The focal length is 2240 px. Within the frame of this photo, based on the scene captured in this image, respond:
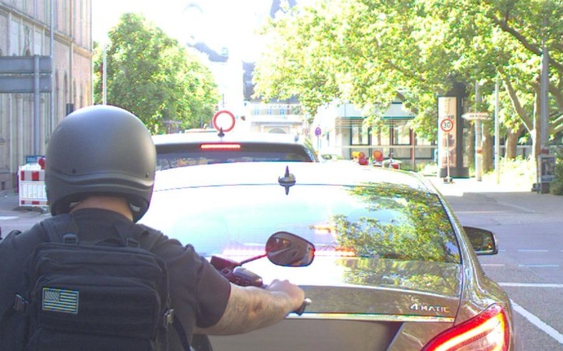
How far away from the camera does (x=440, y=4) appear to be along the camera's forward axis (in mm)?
75188

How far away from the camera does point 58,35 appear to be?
260ft

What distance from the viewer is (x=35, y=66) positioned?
64.8 metres

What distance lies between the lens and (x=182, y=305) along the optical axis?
505 cm

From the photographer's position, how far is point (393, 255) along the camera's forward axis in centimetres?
825

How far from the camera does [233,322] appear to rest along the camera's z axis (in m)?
5.19

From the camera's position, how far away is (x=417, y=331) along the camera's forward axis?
7.87 m

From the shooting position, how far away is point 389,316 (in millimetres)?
8030
